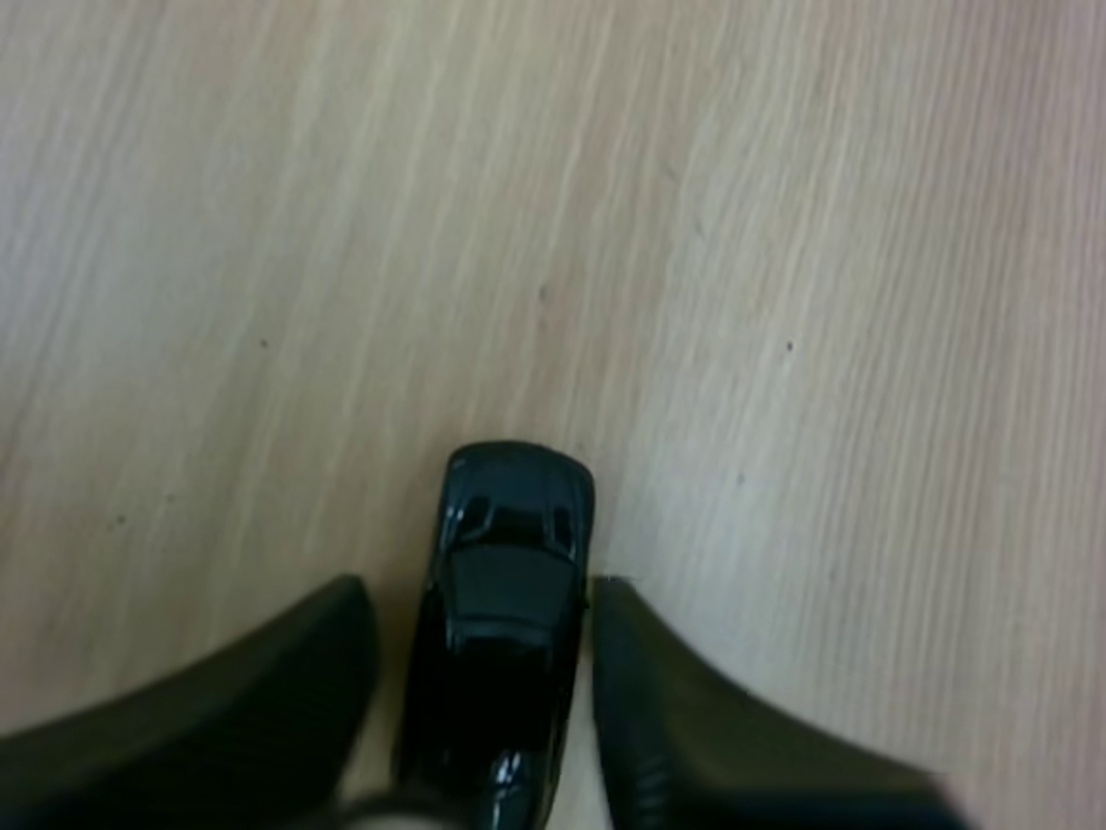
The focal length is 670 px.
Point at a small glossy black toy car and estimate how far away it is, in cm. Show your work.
Location: (502, 606)
Edges: (418, 621), (577, 648)
Size in pixels = sqrt((577 - 418)^2 + (648 - 621)^2) = 161 px
Physical size ≈ 2.7 cm
Depth = focal length * physical size / size in pixels = 670 * 2.7 / 161 = 11.2 cm
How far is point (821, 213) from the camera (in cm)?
14.3
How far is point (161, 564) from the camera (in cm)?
11.7
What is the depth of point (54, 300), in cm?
11.8
